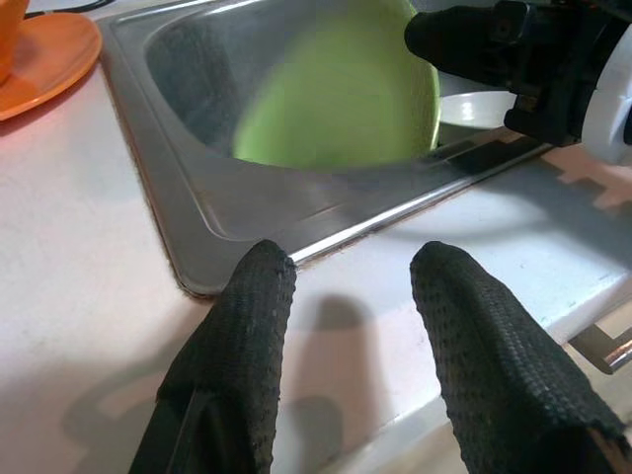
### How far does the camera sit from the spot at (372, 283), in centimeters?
14.3 centimeters

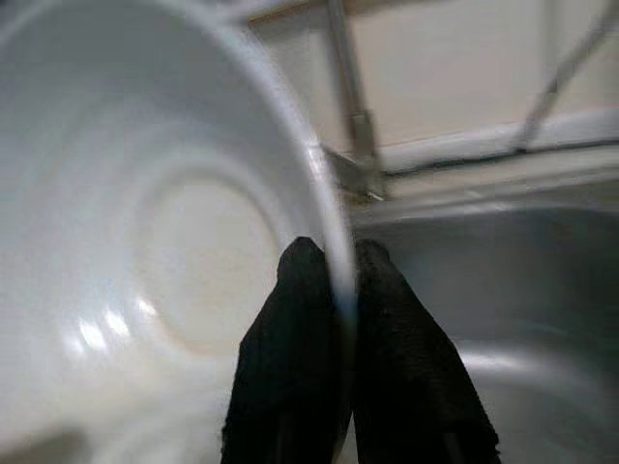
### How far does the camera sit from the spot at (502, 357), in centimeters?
38.5 centimeters

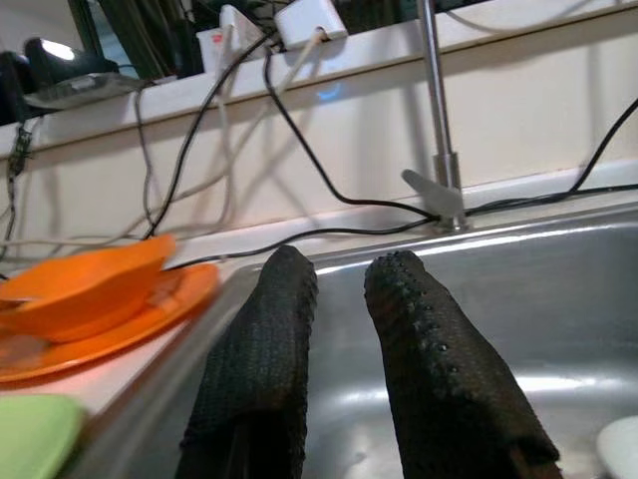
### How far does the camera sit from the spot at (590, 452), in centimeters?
34.3 centimeters

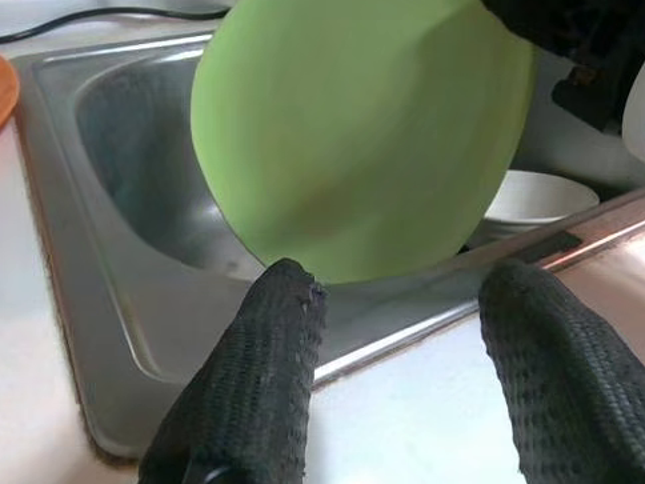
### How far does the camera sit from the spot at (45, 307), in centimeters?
20.5 centimeters

